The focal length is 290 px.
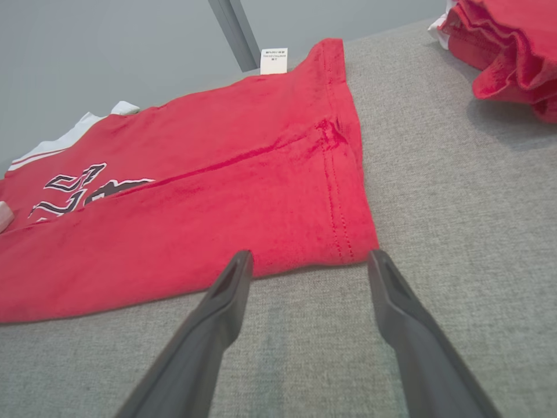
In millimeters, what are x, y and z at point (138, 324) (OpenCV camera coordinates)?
(-73, 60, 152)

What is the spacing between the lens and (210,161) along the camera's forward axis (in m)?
0.211

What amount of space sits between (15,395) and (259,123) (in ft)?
0.741

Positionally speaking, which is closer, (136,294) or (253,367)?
(253,367)

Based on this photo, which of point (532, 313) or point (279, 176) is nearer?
point (532, 313)

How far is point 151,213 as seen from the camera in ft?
0.644

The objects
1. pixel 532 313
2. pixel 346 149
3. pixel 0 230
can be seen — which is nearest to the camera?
pixel 532 313

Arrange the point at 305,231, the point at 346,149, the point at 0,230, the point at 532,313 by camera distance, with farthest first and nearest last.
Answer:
the point at 0,230 > the point at 346,149 > the point at 305,231 > the point at 532,313

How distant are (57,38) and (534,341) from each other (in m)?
0.878

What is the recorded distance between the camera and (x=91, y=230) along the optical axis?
7.85 inches

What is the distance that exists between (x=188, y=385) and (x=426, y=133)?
171 millimetres

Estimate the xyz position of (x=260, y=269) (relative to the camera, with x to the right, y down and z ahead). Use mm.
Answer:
(-9, 30, 141)

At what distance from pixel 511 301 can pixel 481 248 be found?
2.4 centimetres

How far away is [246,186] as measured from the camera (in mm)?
184

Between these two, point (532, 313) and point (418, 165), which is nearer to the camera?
point (532, 313)

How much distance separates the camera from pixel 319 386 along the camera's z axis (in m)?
0.104

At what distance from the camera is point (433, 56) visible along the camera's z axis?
222mm

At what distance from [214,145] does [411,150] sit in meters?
0.145

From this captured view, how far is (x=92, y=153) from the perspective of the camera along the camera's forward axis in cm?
29.7

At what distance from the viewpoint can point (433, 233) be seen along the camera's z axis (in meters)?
0.125

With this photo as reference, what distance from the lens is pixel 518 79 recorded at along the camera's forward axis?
0.120m

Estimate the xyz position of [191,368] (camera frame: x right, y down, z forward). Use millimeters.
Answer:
(-19, 35, 63)

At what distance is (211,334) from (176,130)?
0.234 m
